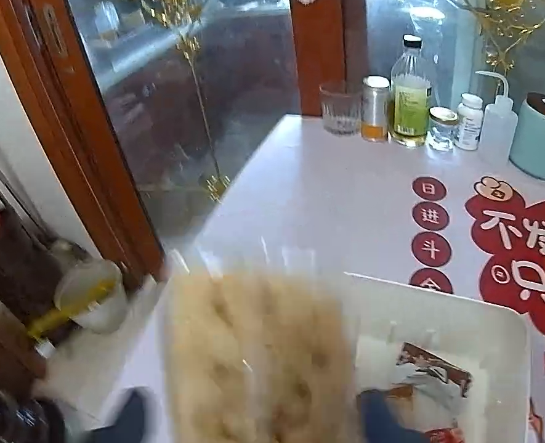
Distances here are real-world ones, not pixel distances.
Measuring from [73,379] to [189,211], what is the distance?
2.326ft

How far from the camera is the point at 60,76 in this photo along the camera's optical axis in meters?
0.877

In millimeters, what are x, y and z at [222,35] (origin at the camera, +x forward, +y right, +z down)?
(736, -97, -402)

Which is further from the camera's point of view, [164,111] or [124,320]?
[124,320]

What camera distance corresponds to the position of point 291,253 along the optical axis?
47.0 centimetres

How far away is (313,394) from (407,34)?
0.695m

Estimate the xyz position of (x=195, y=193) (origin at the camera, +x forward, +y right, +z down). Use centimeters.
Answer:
(107.7, -21.9, -8.5)

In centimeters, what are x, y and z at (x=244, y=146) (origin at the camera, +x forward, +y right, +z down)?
(91.4, -6.7, -18.3)

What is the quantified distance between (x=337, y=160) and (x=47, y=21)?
81.4 centimetres

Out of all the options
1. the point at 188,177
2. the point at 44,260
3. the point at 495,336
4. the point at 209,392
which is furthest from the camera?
the point at 44,260

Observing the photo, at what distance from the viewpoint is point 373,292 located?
0.326 m

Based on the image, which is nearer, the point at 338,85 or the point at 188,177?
the point at 338,85

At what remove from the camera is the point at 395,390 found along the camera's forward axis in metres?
0.310

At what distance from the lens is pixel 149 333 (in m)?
0.397

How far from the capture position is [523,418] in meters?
0.209

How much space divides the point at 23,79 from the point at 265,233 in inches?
33.78

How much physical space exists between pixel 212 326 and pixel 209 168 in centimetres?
93.6

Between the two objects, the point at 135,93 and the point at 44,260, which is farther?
the point at 44,260

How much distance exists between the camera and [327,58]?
0.668m

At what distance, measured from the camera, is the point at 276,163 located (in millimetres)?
630

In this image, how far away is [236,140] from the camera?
0.909m

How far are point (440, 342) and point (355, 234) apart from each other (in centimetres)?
19.2

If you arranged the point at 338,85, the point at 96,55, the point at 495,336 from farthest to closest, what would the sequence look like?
the point at 96,55
the point at 338,85
the point at 495,336
